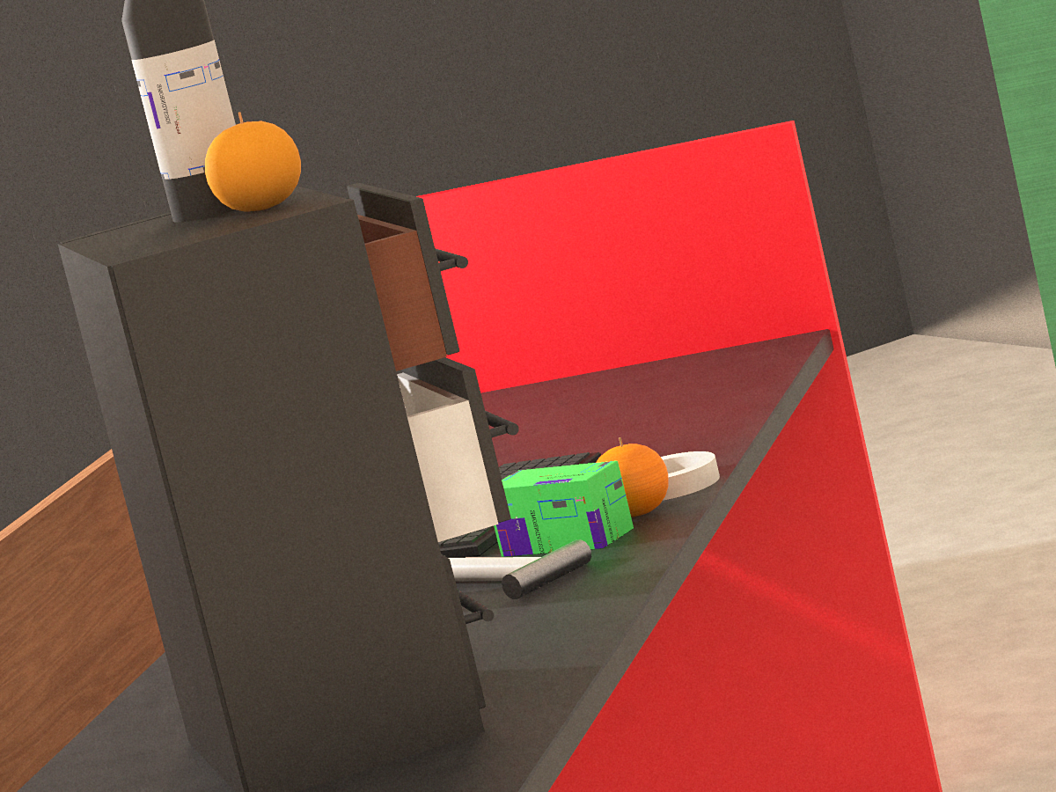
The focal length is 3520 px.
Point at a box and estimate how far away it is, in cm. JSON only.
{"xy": [563, 509], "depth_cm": 368.5}
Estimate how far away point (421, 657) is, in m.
3.086
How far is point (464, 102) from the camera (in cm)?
723.2
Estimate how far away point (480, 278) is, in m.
4.650
